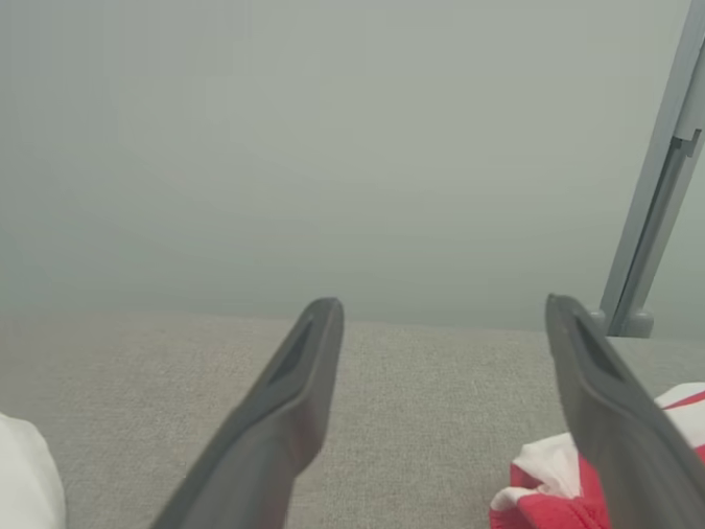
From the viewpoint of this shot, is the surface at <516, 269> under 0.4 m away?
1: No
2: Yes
1
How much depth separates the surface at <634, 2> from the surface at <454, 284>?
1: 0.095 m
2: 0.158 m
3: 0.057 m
2
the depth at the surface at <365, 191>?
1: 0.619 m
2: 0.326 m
1
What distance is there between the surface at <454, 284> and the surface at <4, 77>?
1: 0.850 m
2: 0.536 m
2
